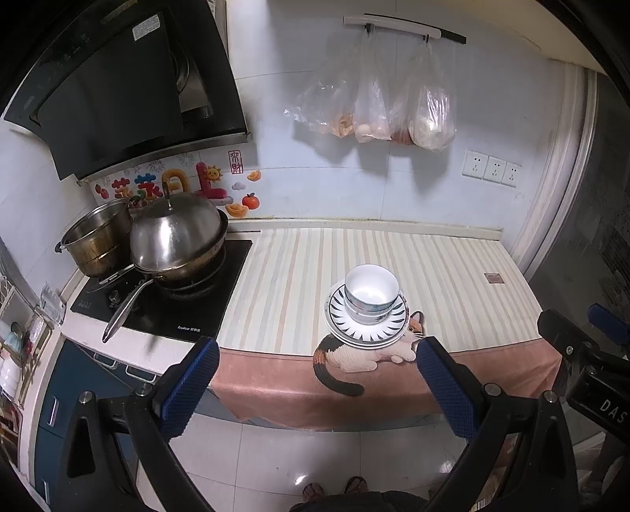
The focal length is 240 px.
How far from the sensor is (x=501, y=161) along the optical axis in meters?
0.577

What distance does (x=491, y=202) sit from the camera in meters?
0.699

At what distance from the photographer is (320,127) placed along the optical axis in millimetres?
517

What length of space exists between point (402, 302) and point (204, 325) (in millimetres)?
477

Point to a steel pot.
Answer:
(99, 244)

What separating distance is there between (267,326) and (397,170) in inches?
22.64

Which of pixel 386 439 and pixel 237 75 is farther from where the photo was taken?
pixel 386 439

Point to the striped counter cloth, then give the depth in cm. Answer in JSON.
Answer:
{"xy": [299, 276], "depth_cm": 66.0}

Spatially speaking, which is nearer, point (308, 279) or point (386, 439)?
point (308, 279)

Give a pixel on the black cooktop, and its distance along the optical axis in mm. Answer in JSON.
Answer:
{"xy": [189, 311], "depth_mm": 555}

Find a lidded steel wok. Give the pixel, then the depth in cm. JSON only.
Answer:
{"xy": [177, 240], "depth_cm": 47.7}

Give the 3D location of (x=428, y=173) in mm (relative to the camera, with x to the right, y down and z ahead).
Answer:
(353, -292, 657)

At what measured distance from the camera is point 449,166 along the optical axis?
63.0 cm

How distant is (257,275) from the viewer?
2.177 feet

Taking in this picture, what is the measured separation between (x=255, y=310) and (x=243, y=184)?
40.3cm

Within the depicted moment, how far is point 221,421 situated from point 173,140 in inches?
46.70

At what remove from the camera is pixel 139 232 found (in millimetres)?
449

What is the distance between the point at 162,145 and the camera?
50.9cm

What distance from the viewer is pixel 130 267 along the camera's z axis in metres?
0.463

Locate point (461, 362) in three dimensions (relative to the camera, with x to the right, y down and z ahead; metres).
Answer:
(0.331, 0.222, 0.446)

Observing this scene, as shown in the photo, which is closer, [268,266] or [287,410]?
[287,410]
